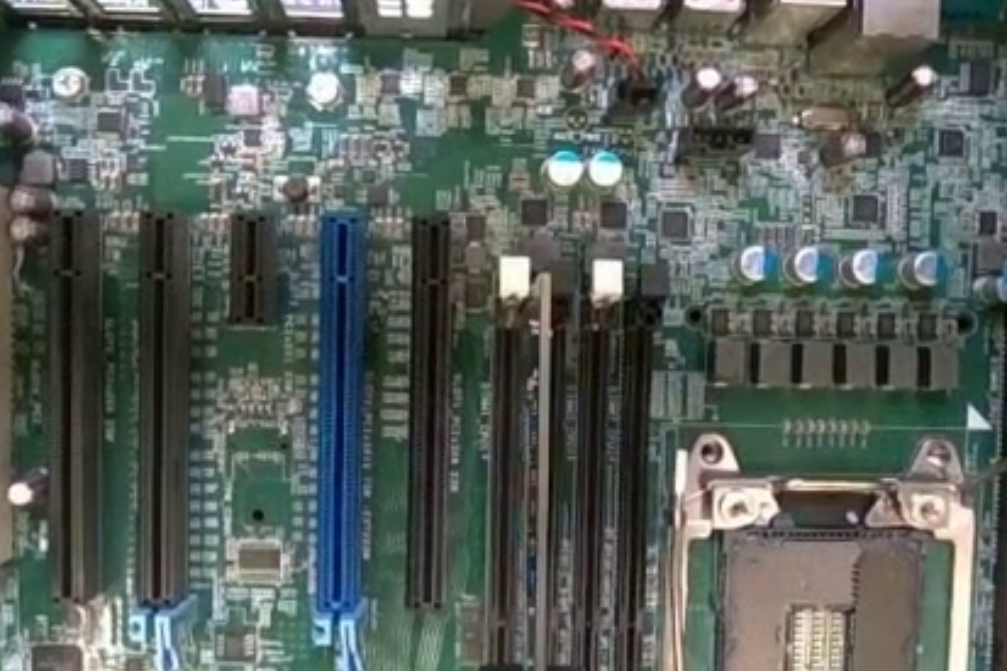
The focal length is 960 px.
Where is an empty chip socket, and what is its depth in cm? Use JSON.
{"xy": [822, 638], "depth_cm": 23.2}
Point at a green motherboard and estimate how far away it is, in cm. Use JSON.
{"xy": [264, 467], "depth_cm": 22.7}
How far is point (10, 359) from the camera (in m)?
0.220
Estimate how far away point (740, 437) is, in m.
0.230
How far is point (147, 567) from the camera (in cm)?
21.7
